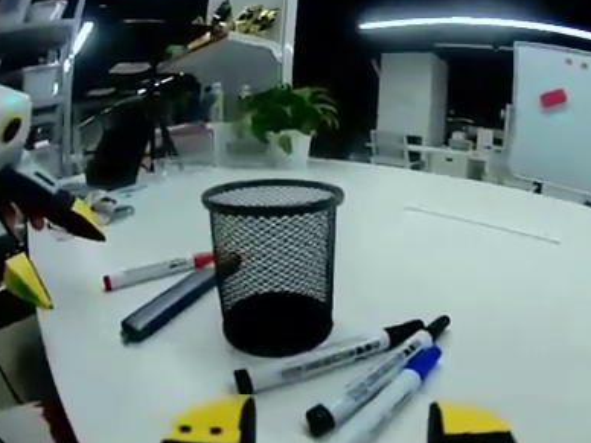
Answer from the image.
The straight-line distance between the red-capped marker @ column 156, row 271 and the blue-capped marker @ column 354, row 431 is 24.8 cm.
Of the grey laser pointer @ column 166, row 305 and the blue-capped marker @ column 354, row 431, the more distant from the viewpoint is the grey laser pointer.
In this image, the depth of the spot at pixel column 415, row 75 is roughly 514.8 cm.
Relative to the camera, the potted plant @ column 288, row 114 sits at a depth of 100.3 cm.
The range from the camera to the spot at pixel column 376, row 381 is 15.1 cm.
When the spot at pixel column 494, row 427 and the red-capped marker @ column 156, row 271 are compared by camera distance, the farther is the red-capped marker @ column 156, row 271.
